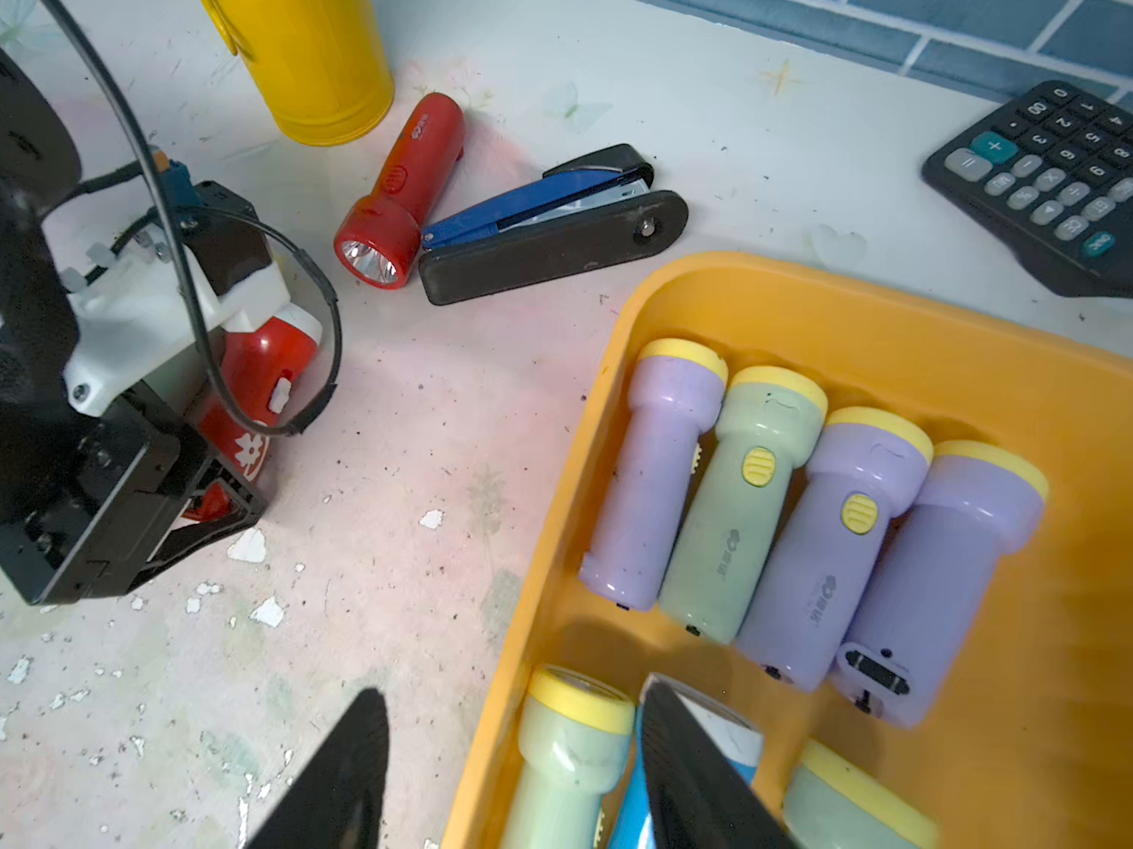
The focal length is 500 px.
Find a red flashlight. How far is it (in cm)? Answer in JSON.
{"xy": [379, 235], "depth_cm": 28.5}
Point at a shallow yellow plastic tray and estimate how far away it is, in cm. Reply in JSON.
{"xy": [1053, 751], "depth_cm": 21.8}
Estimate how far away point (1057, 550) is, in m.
0.24
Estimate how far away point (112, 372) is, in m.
0.16
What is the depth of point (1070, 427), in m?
0.22
